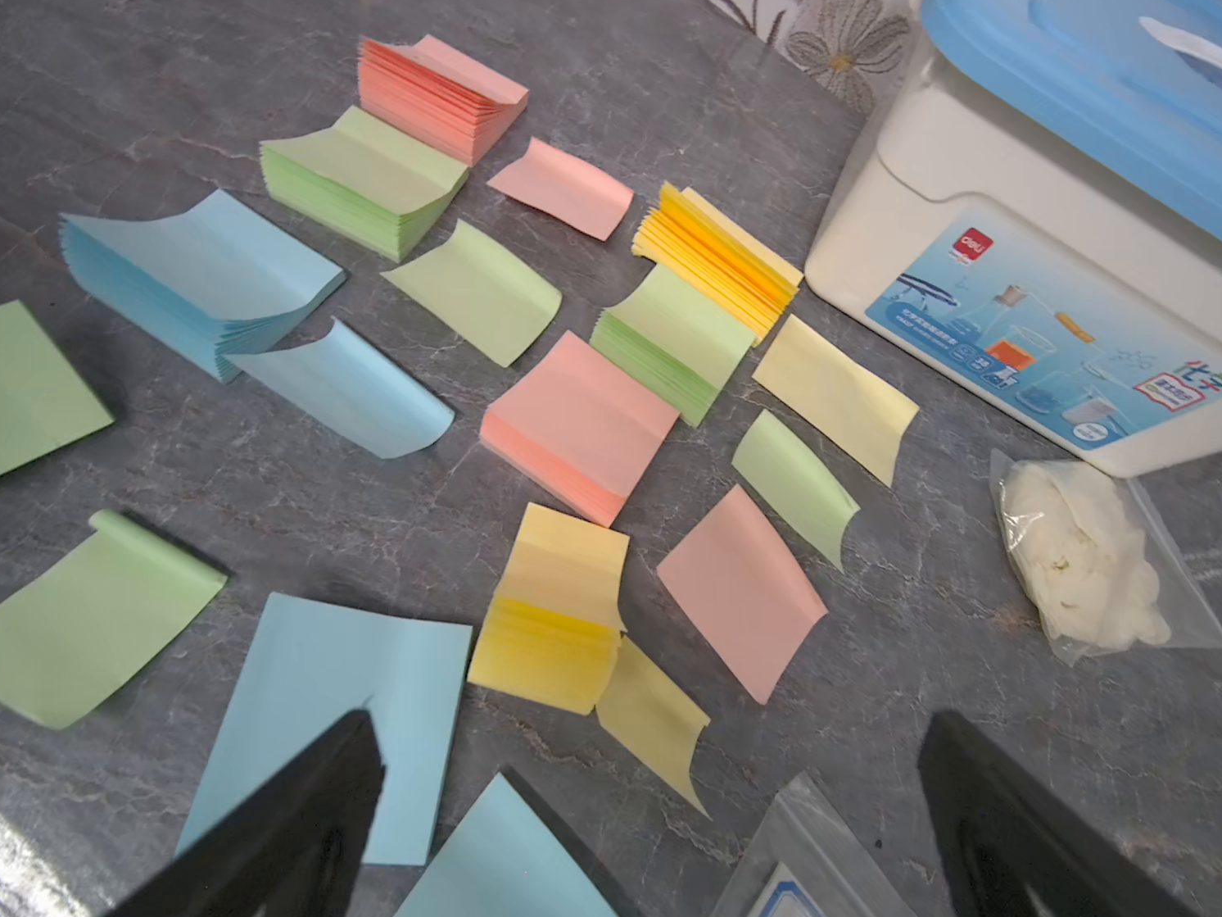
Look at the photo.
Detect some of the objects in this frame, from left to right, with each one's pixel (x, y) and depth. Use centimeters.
blue sticky note: [210, 281]; 27.2 cm
blue sticky note: [308, 664]; 20.7 cm
blue sticky note: [339, 379]; 28.4 cm
green sticky note: [360, 177]; 33.0 cm
green sticky note: [497, 303]; 32.9 cm
yellow sticky note: [527, 651]; 21.2 cm
pink sticky note: [567, 187]; 38.4 cm
yellow sticky note: [568, 565]; 26.4 cm
pink sticky note: [577, 425]; 29.0 cm
yellow sticky note: [644, 710]; 25.2 cm
green sticky note: [668, 335]; 34.7 cm
pink sticky note: [733, 575]; 28.7 cm
green sticky note: [771, 457]; 33.0 cm
yellow sticky note: [856, 409]; 36.7 cm

